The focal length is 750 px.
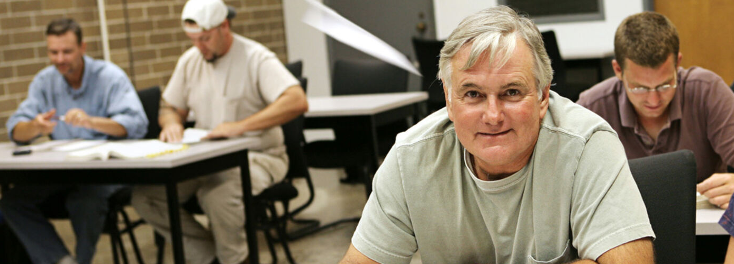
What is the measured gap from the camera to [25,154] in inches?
127

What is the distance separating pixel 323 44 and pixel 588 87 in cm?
308

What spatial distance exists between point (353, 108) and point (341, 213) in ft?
3.68

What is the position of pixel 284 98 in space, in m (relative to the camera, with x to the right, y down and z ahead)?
(-0.37, -0.15, 3.40)

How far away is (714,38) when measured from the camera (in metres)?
4.14

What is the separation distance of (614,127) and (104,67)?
2549mm

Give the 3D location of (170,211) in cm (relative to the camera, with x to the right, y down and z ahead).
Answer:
(-76, 31, 288)

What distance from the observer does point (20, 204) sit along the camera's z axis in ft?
11.1

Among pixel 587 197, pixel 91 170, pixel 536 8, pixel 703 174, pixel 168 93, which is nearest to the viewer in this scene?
pixel 587 197

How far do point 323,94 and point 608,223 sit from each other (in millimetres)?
5843

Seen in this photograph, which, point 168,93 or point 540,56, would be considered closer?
point 540,56

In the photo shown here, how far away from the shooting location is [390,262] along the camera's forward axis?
141 cm

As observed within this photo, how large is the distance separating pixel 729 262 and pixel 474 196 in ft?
1.55

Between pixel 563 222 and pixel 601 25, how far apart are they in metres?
5.01

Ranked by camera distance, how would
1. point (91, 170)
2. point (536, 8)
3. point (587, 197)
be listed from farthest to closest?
point (536, 8) → point (91, 170) → point (587, 197)

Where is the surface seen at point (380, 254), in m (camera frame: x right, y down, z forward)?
(0.02, 0.23, 1.41)

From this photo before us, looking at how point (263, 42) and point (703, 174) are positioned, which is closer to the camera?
point (703, 174)

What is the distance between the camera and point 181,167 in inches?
113

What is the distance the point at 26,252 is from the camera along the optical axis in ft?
11.6

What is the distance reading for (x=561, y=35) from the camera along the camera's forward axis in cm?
614

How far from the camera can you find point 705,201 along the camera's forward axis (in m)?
1.74

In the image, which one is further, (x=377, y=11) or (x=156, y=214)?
(x=377, y=11)

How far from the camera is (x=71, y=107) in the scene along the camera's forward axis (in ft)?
11.9
